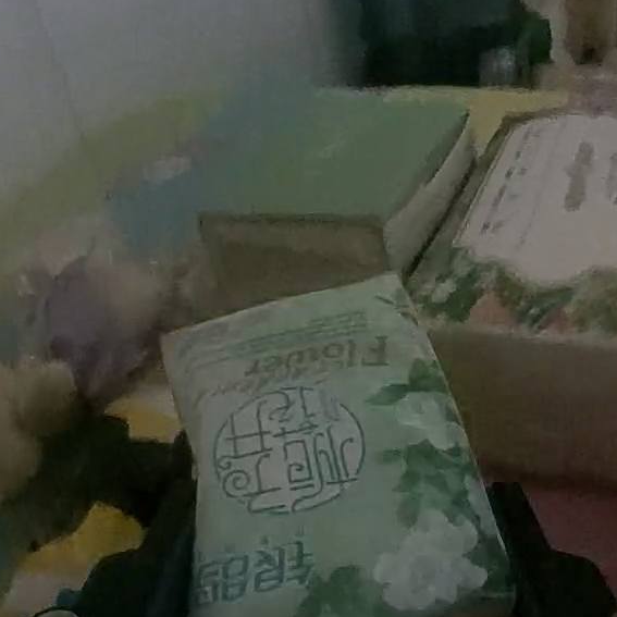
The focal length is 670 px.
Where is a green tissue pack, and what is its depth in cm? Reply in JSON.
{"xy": [334, 459], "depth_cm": 10.2}
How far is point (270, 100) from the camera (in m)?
0.49
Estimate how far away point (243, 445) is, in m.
0.11
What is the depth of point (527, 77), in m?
0.95
